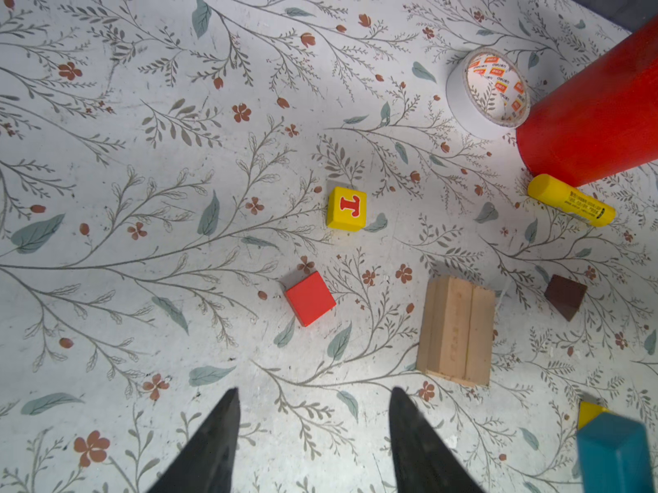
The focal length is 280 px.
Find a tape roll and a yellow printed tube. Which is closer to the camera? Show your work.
Tape roll: pixel (487, 98), depth ≈ 32.9 cm
Yellow printed tube: pixel (547, 189), depth ≈ 29.6 cm
Compare the depths: 29.6 < 32.9
Answer: yellow printed tube
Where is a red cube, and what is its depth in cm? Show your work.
Pixel: (309, 296)
Endpoints: (293, 310), (327, 289)
Size in the image = sqrt((327 - 293)^2 + (310 - 289)^2) = 40 px
True size ≈ 3.1 cm
Distance = focal length * true size / size in the image = 280 * 3.1 / 40 = 21.7 cm
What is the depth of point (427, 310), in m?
0.248
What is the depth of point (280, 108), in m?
0.254
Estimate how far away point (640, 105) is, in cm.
23.0
